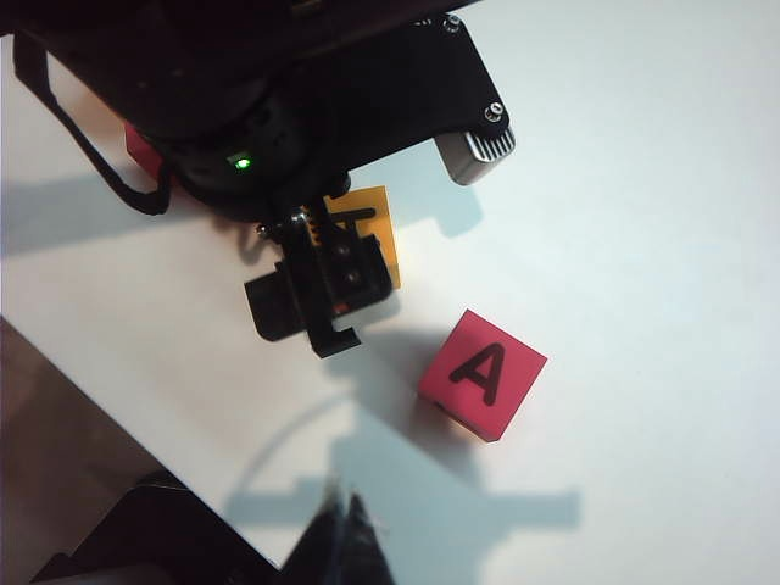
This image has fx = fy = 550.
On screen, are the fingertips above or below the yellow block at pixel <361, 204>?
Below.
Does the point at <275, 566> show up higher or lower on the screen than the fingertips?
Lower.
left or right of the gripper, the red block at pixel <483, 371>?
right
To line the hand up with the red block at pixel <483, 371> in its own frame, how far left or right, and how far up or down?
5.1 cm to the right, then 10.8 cm down.
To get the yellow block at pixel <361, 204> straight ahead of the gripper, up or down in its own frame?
Down.
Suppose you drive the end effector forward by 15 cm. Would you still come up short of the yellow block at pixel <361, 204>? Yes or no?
Yes.
